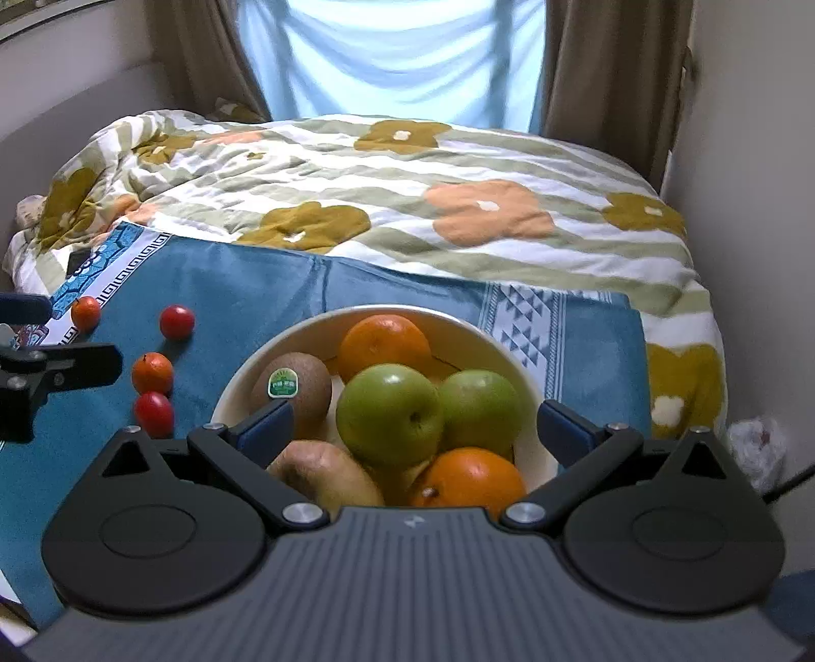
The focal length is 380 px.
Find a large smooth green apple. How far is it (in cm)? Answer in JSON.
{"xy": [388, 410], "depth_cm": 17.1}
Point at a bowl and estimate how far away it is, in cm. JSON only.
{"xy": [459, 346], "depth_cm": 25.6}
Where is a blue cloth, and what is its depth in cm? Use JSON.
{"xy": [442, 60], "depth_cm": 125.2}
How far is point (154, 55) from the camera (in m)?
1.184
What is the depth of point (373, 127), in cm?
113.4
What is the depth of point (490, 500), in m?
0.148
